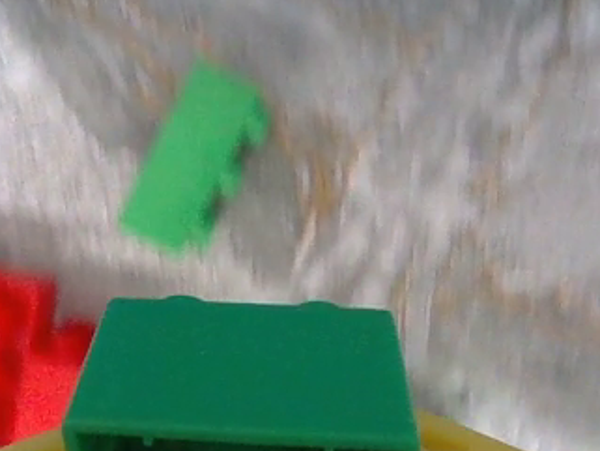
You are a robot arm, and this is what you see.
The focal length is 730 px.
the green brick at column 240, row 382 depth value: 69 millimeters
front-most of pixel column 135, row 448, pixel column 316, row 40: pixel column 135, row 448
deeper object, pixel column 217, row 255 vs pixel column 178, row 120: pixel column 217, row 255
pixel column 40, row 219 camera distance: 213 millimeters
pixel column 135, row 448 to the green brick at column 240, row 382 dist: 19 millimeters
